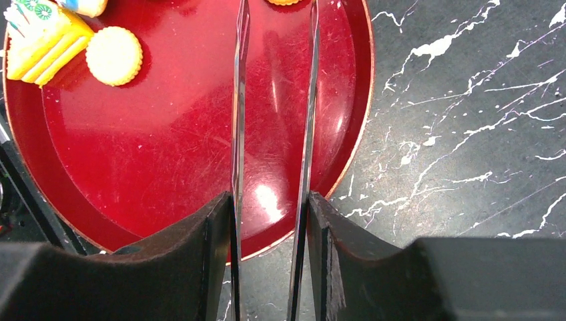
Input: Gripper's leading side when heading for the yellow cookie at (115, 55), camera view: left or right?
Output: left
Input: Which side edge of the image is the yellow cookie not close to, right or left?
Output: right
